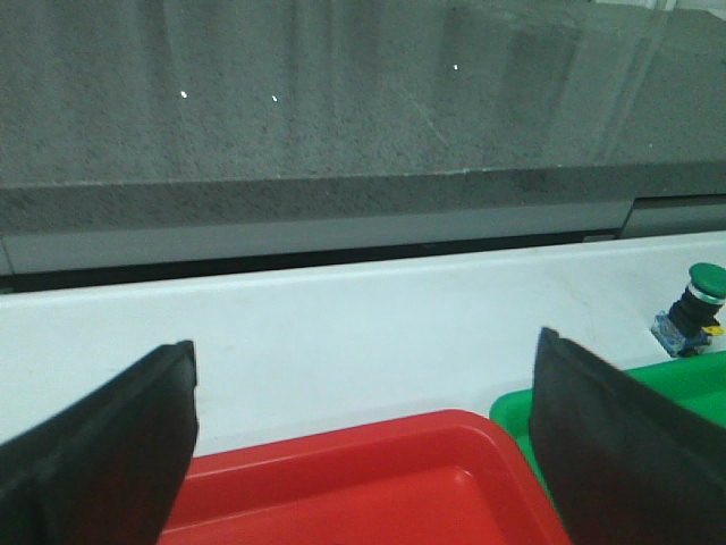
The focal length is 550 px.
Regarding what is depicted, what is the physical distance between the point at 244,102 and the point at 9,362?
0.989 ft

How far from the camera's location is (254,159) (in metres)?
0.465

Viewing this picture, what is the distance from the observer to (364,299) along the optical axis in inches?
19.27

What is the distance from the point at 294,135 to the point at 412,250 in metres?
0.160

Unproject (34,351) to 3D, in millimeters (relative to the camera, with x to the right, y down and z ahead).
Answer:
(-237, 75, 404)

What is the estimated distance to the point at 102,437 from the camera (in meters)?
0.076

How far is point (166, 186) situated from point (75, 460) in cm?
38.0

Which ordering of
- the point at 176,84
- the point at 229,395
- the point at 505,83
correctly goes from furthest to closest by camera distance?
1. the point at 505,83
2. the point at 176,84
3. the point at 229,395

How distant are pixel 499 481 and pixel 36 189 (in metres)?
0.369

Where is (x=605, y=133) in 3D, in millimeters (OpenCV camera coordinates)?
(257, -121, 596)

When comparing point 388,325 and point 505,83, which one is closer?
point 388,325

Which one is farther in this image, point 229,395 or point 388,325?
point 388,325

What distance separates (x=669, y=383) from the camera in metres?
0.425

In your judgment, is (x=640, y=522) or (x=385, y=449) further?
(x=385, y=449)

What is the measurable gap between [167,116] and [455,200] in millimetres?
273

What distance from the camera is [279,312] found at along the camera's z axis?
46.4cm

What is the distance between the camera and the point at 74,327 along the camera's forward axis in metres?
0.426

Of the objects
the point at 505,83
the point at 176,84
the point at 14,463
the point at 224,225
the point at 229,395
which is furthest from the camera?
the point at 505,83

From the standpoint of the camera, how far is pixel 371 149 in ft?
1.656

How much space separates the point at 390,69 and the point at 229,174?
31.4cm

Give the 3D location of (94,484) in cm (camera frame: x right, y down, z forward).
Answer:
(-3.5, 3.1, 7.3)

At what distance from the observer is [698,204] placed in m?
0.631

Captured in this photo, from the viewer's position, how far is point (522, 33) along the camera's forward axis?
875 mm
